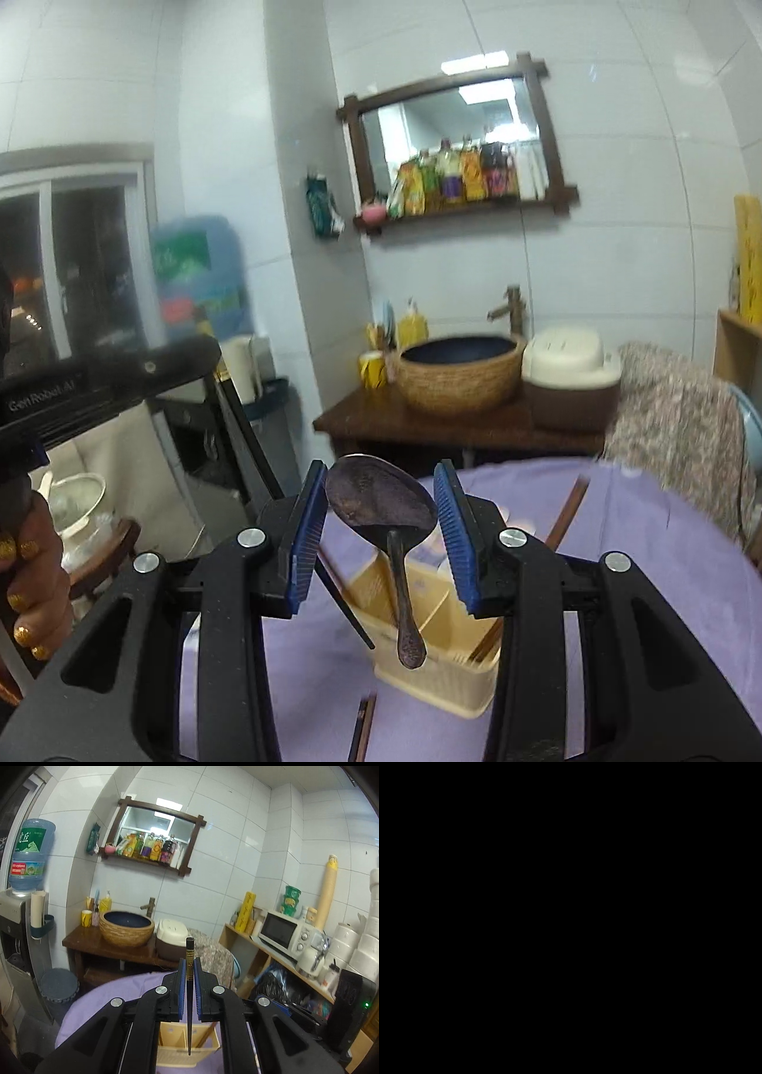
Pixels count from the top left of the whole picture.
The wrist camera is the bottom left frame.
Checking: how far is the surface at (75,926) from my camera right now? 799 mm.
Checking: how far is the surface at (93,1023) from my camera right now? 46 mm.
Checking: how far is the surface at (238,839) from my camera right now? 1195 mm.
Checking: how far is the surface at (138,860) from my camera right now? 957 mm.
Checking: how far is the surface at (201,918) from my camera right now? 1352 mm.
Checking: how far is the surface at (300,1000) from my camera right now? 590 mm.
